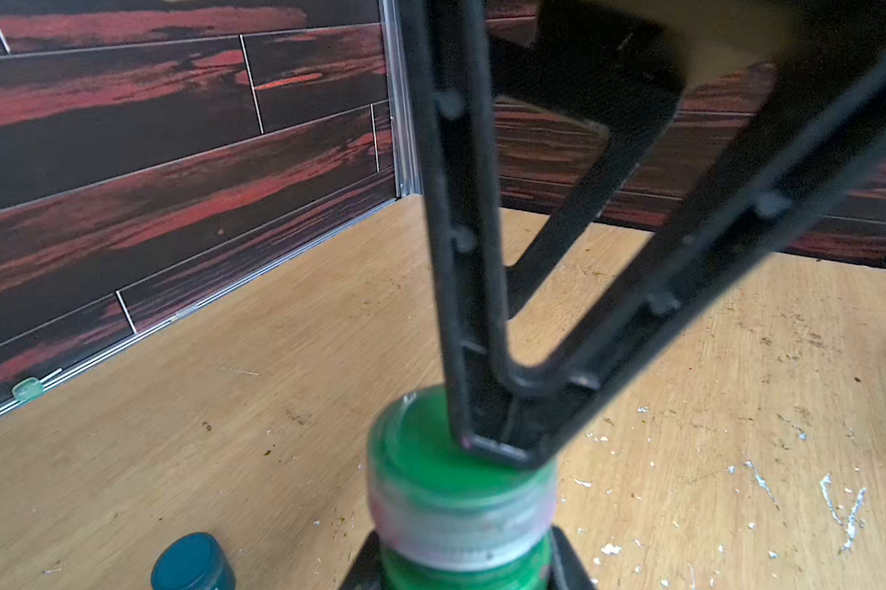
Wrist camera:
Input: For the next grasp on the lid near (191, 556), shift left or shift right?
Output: Left.
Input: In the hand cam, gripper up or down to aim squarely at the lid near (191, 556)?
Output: Down.
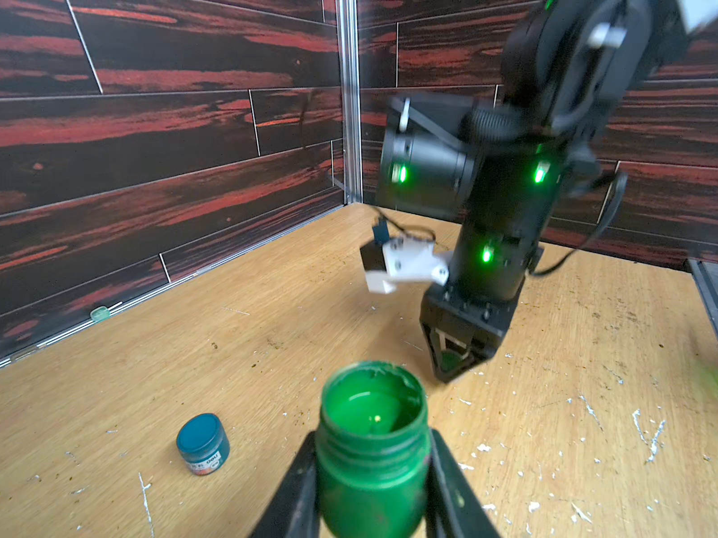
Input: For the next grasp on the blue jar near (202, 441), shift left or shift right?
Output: Left.
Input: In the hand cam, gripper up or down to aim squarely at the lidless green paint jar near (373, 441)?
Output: Up.
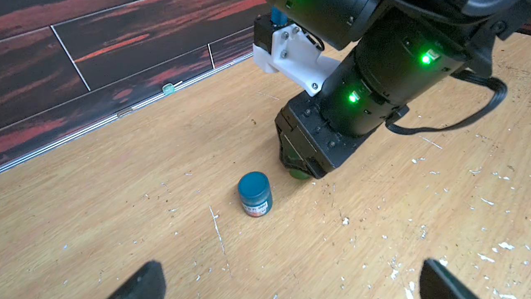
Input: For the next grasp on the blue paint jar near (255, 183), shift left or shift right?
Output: Left.
